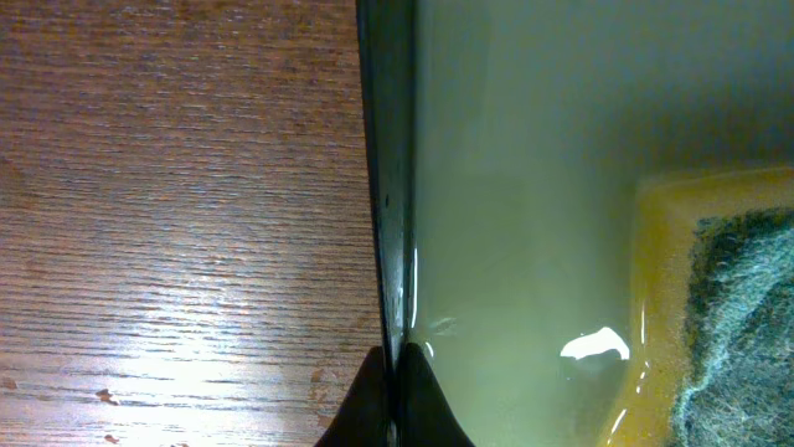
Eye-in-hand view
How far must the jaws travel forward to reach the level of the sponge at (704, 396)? 11 millimeters
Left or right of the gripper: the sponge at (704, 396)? right
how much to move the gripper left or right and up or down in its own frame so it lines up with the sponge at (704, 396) 90 millimeters right and 24 millimeters down
